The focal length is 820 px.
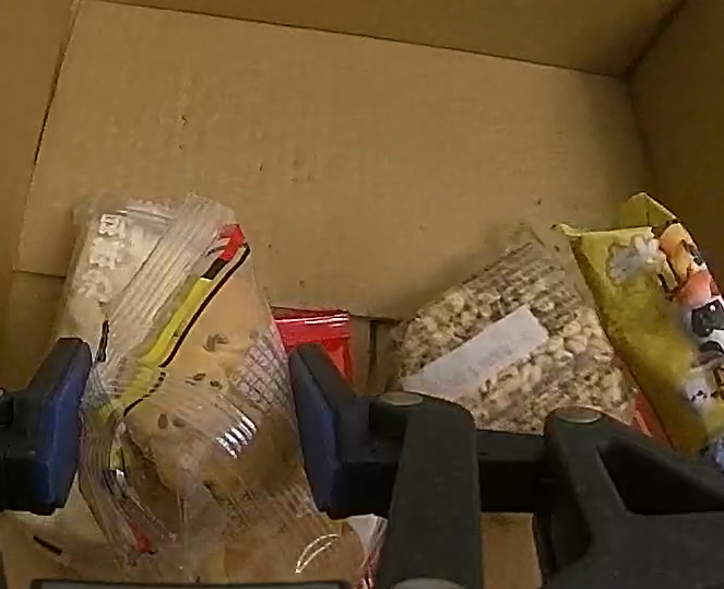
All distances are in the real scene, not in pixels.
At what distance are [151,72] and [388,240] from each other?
0.389ft

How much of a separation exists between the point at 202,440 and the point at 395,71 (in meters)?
0.252

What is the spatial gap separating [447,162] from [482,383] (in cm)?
10.9

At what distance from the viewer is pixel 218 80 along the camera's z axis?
32.2cm

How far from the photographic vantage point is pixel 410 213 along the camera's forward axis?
0.320 metres

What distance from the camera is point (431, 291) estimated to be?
31.0cm

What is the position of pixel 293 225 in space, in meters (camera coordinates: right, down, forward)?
(-0.026, -0.026, 0.306)

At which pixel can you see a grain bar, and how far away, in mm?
(512,345), 271 mm

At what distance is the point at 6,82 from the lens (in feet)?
0.766

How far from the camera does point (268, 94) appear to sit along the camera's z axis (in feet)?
1.067

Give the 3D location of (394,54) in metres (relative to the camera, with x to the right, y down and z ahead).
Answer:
(0.016, -0.105, 0.348)

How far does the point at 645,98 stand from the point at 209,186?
0.205 metres

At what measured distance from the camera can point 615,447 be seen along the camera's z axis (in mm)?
97

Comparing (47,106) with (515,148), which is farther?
(515,148)

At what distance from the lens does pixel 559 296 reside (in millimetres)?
282

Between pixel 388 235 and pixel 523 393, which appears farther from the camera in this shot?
pixel 388 235

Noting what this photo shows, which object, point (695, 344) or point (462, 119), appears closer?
point (695, 344)

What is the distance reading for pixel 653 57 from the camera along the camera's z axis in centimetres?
34.9
